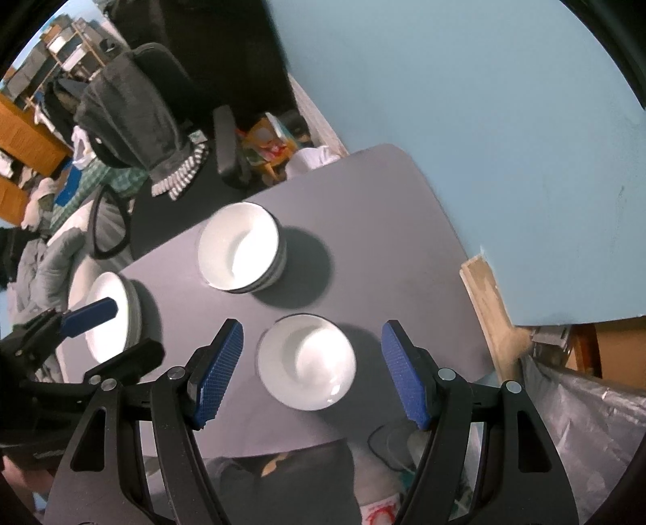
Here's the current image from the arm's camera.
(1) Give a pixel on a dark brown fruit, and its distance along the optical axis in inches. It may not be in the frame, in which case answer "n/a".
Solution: n/a
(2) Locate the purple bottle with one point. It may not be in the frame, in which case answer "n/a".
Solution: n/a
